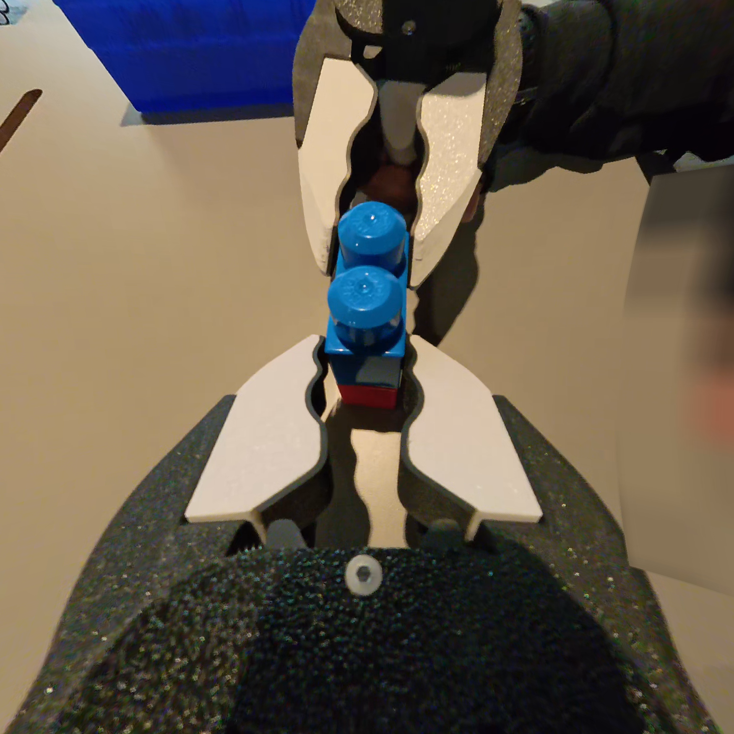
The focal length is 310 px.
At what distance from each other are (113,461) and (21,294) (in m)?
0.16

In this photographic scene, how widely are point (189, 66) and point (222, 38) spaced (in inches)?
1.67

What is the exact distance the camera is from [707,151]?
257 mm

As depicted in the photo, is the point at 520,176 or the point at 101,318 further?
the point at 520,176

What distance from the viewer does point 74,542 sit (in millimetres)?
163

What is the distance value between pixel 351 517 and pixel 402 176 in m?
0.20

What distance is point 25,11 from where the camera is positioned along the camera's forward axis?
0.45 meters

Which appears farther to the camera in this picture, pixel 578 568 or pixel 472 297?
pixel 472 297

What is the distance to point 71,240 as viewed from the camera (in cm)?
24.9

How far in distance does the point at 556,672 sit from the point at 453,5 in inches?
8.28

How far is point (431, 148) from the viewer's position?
0.13m

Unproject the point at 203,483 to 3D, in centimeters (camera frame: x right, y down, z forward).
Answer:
(-3.6, 2.6, 6.8)

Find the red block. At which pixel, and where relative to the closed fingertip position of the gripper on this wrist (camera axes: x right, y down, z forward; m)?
(368, 397), offset (0.001, 0.026, 0.023)

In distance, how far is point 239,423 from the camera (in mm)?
84

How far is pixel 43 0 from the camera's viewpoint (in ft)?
1.40

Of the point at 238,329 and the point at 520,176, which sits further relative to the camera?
the point at 520,176

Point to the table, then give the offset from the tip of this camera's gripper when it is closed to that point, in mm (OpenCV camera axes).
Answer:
(139, 278), offset (-171, -57, 88)

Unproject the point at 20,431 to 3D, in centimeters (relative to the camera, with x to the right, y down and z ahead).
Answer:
(-21.2, 3.9, 18.8)

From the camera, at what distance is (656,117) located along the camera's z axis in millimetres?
235
